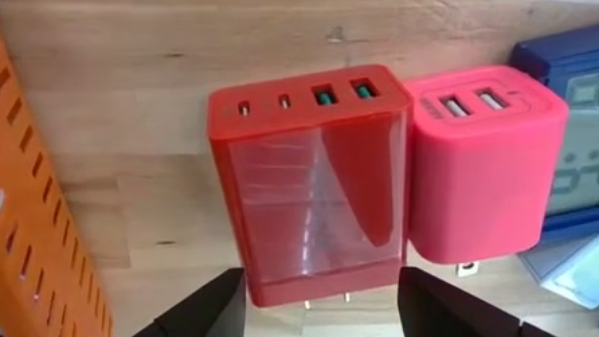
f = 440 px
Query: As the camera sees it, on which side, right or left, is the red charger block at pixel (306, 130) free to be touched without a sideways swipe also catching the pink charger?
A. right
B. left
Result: B.
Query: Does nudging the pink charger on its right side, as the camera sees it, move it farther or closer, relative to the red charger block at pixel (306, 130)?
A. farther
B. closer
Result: B.
